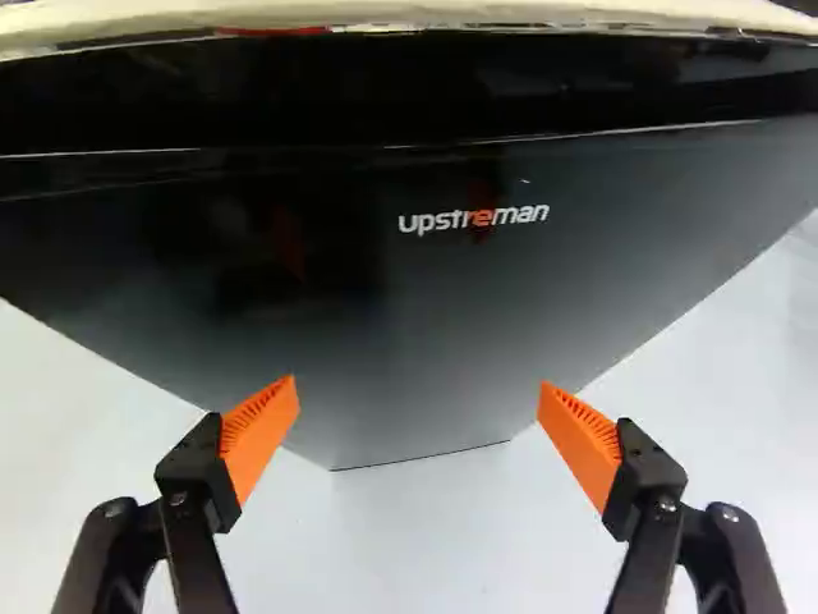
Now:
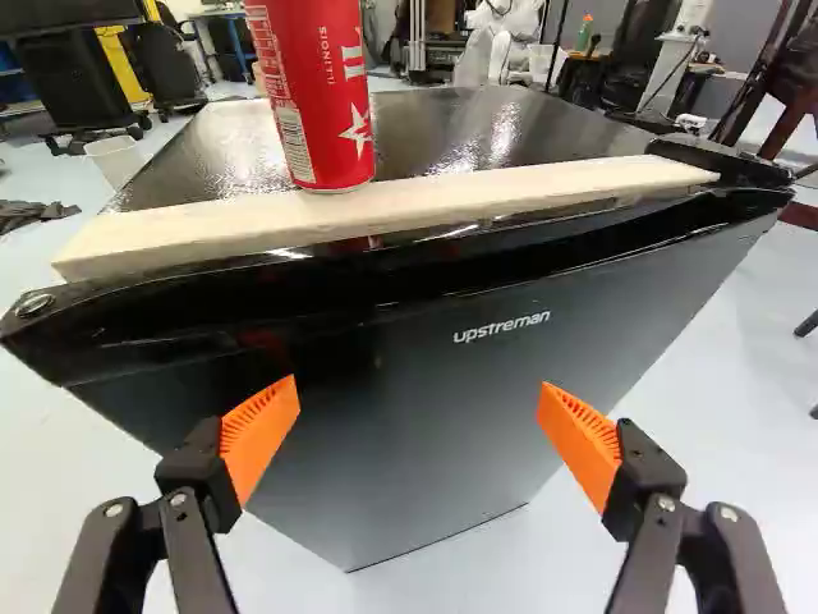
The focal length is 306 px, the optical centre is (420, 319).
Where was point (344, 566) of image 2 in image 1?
[328, 464]
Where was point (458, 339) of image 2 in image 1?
[404, 233]
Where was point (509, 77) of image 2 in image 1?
out of view
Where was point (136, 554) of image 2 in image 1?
on the gripper
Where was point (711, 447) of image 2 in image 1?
[720, 415]
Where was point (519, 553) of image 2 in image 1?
[496, 483]
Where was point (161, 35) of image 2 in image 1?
out of view
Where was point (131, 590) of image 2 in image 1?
on the gripper
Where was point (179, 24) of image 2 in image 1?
out of view
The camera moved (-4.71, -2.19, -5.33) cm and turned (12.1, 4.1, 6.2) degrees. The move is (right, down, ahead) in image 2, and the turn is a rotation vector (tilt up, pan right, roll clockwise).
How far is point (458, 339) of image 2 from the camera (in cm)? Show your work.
In image 1: (404, 233)
Lens distortion: small
With the camera's turn undone = (404, 233) rotated by (-12.1, -4.1, -6.2) degrees = (377, 303)
Parallax in x = 377 - 458 = -81 px
Pixels from centre = 377 - 420 = -43 px
Depth = (focal length × move right - pixels from centre × move ahead) / parallax = (306 × (-4.71) - (-43) × (-5.33)) / (-81) = (-1441.26 - 229.19) / (-81) = -1670.45 / (-81) = 20.6 cm
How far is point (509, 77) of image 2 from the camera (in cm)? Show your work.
In image 1: out of view, so can't triangulate
Depth by eye ≈ 198.7 cm
